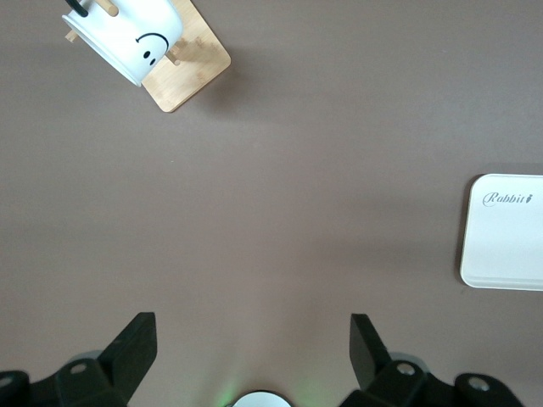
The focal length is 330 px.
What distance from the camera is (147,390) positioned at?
0.726m

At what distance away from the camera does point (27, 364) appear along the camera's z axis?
2.406ft

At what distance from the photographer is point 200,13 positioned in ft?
1.938

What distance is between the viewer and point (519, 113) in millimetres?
585

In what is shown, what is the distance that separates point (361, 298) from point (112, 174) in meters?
0.558

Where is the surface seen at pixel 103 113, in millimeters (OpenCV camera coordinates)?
(-332, -182, 633)

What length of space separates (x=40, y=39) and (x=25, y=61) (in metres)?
0.051

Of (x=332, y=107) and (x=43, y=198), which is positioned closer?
(x=332, y=107)

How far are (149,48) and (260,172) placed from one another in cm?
32.0

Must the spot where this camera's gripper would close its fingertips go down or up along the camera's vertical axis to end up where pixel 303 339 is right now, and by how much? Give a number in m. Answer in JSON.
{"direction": "down", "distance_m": 0.214}

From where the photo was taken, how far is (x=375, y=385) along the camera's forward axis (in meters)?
0.096

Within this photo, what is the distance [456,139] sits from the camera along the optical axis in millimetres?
599

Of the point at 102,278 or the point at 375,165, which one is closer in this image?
the point at 375,165

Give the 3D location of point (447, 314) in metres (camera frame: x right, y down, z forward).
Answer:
(0.347, 0.215, 0.653)

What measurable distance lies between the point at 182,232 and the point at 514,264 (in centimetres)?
65.0

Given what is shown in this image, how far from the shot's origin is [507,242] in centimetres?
62.1

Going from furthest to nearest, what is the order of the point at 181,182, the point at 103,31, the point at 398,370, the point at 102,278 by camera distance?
the point at 102,278 > the point at 181,182 > the point at 103,31 > the point at 398,370

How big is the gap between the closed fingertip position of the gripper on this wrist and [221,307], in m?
0.548

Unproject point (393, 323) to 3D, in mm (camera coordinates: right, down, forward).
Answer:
(241, 237, 664)

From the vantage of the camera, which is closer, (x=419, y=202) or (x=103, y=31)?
(x=103, y=31)

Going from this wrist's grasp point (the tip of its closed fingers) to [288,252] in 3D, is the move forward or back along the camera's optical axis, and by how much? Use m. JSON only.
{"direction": "forward", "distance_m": 0.490}

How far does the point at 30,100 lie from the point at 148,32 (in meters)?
0.458

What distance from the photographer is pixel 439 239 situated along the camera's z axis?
0.631 m

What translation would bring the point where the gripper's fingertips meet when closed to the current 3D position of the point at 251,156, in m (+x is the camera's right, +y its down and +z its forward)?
(-0.033, -0.159, 0.464)

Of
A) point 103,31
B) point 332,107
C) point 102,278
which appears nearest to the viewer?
point 103,31

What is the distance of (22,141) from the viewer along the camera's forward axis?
2.136 feet

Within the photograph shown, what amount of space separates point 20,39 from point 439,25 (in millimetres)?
772
